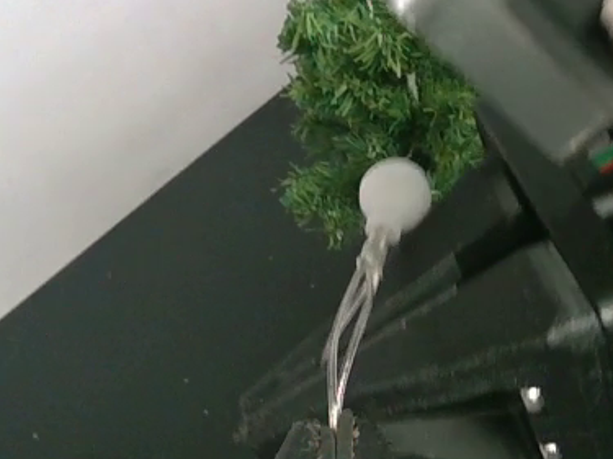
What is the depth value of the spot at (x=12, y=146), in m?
It's 0.725 metres away.
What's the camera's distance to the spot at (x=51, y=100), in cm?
73.7 centimetres, roughly.
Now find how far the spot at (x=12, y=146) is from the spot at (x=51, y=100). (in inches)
Around 2.6 inches, point to point.
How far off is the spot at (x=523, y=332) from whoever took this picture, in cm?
10.0 centimetres or so.
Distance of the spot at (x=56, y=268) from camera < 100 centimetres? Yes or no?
yes
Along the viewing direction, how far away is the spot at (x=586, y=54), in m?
Around 0.068 metres.
